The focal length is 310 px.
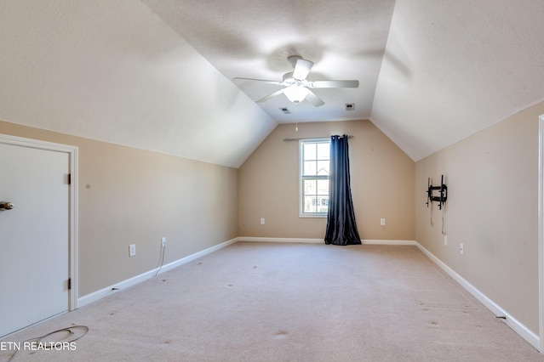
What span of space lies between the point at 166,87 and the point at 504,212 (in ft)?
10.6

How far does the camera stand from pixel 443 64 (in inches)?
96.2

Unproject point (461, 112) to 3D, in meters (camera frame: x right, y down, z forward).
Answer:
(1.79, -0.65, 2.90)

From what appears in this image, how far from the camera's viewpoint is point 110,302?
114 inches

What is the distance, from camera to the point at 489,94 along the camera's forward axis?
2.34 m

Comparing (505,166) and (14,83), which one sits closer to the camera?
(14,83)

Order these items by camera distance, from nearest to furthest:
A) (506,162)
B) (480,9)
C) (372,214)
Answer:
(480,9) → (506,162) → (372,214)

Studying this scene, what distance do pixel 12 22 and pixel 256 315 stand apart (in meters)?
2.61

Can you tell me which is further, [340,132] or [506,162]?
[340,132]

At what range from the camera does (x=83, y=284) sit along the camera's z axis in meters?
2.82

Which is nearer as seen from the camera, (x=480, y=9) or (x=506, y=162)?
(x=480, y=9)

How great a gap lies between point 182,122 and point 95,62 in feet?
4.82

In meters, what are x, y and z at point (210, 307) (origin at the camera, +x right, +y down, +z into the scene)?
(-0.56, 1.14, 2.78)

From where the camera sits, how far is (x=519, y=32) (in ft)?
5.51

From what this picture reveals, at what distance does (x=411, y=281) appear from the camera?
3521mm

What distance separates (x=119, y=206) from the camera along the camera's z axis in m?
3.28

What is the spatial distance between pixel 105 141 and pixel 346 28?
2.51 metres

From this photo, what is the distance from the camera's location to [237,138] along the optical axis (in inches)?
210

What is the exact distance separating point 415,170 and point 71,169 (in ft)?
17.6

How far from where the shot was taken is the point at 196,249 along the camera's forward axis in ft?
15.8

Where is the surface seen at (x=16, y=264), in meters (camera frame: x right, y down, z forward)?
(-1.92, 0.63, 2.31)

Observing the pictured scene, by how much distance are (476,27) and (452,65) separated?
53cm

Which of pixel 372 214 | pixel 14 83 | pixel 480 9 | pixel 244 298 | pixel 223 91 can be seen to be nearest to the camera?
pixel 480 9
